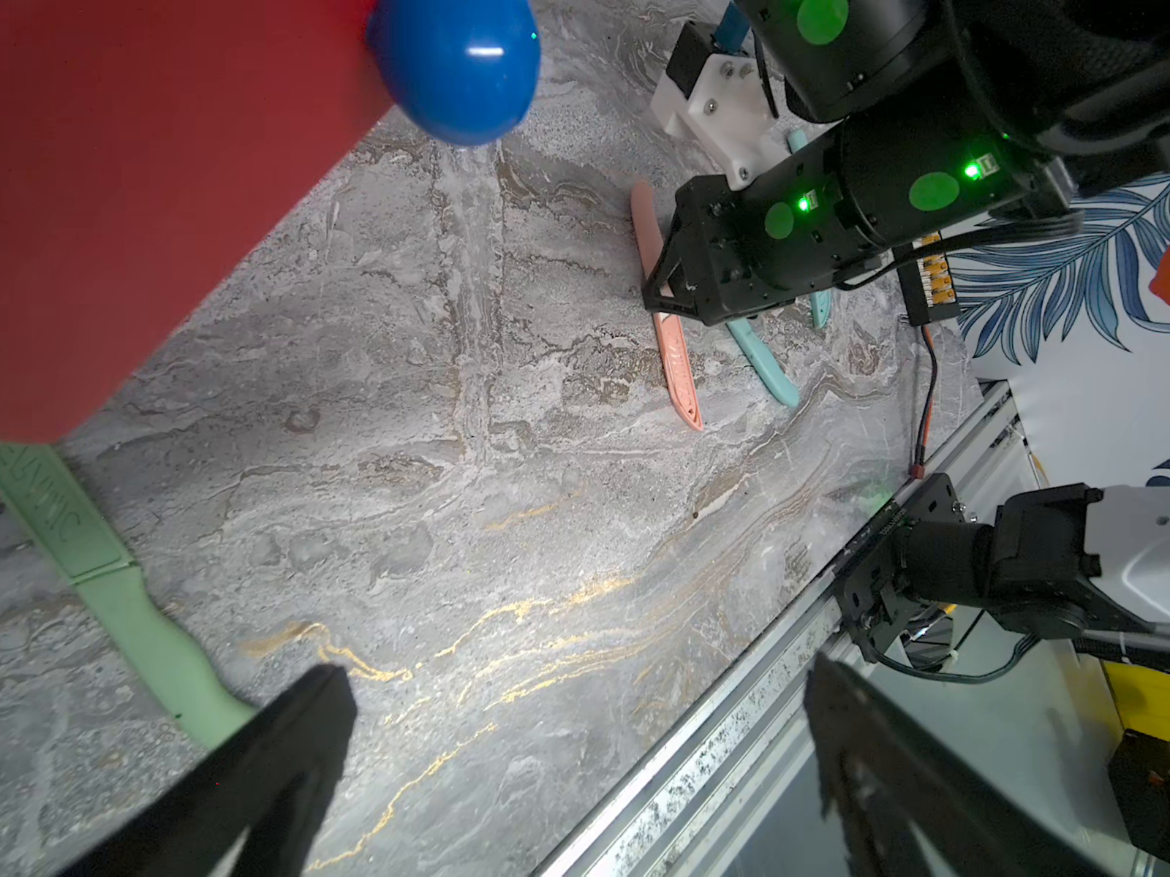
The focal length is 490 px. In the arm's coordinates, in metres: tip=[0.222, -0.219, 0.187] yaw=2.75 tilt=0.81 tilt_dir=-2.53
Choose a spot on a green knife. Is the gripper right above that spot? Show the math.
Green knife: pixel (120, 584)
Spot straight below the gripper: (411, 585)
Error right in the image ≈ -0.111 m
Error up in the image ≈ 0.008 m
Image right, in the arm's axes = (cos(yaw), sin(yaw)) = (cos(2.75), sin(2.75)) = (-0.924, 0.382)
Image up, in the arm's axes = (-sin(yaw), cos(yaw)) = (-0.382, -0.924)
Move = error right · image right + error up · image up = -0.111 · (-0.924, 0.382) + 0.008 · (-0.382, -0.924) = (0.100, -0.050) m
Target = tip + move = (0.222, -0.219) + (0.100, -0.050) = (0.322, -0.269) m
Length of the move = √(0.100² + (-0.050)²) = 0.112 m
Lined up (within 0.02 m)? 0.112 ≥ 0.02, so no
